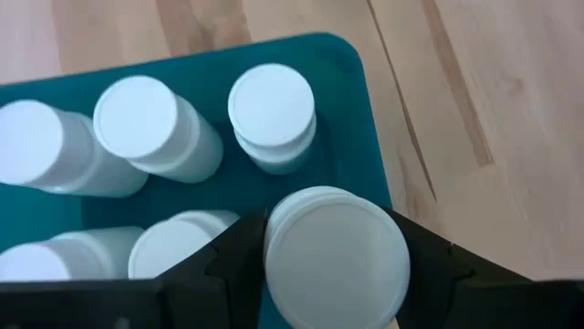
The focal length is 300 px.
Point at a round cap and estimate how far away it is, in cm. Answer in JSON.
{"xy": [270, 95], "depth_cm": 12.6}
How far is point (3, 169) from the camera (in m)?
0.127
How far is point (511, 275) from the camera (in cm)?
6.0
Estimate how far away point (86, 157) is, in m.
0.134
